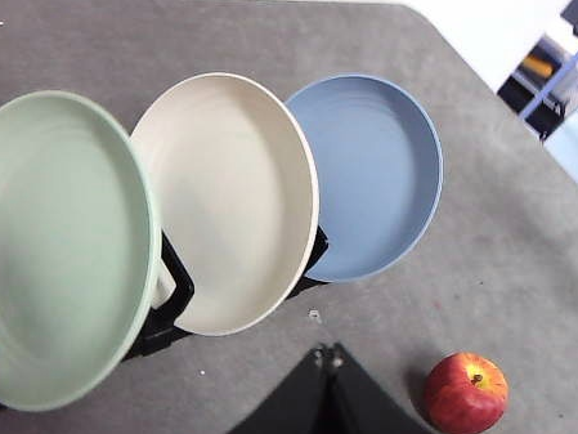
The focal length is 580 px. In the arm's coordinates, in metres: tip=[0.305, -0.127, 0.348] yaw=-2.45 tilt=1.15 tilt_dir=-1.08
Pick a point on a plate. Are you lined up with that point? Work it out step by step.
Plate: at (48, 218)
Spot straight below the gripper: below the image
Error right in the image ≈ -0.108 m
Error up in the image ≈ 0.224 m
Image right, in the arm's axes = (cos(yaw), sin(yaw)) = (cos(-2.45), sin(-2.45)) = (-0.770, -0.638)
Image up, in the arm's axes = (-sin(yaw), cos(yaw)) = (0.638, -0.770)
Move = error right · image right + error up · image up = -0.108 · (-0.770, -0.638) + 0.224 · (0.638, -0.770) = (0.226, -0.104) m
New position = tip + move = (0.305, -0.127) + (0.226, -0.104) = (0.531, -0.231) m
Length of the move = √(0.226² + (-0.104)²) = 0.249 m
Lined up (within 0.02 m)? 0.249 ≥ 0.02, so no
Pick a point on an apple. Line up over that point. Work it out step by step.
Apple: at (465, 389)
Spot straight below the gripper: below the image
Error right in the image ≈ 0.251 m
Error up in the image ≈ 0.195 m
Image right, in the arm's axes = (cos(yaw), sin(yaw)) = (cos(-2.45), sin(-2.45)) = (-0.770, -0.638)
Image up, in the arm's axes = (-sin(yaw), cos(yaw)) = (0.638, -0.770)
Move = error right · image right + error up · image up = 0.251 · (-0.770, -0.638) + 0.195 · (0.638, -0.770) = (-0.069, -0.310) m
New position = tip + move = (0.305, -0.127) + (-0.069, -0.310) = (0.236, -0.437) m
Length of the move = √((-0.069)² + (-0.310)²) = 0.318 m
Lined up to begin with (within 0.02 m)? 0.318 ≥ 0.02, so no
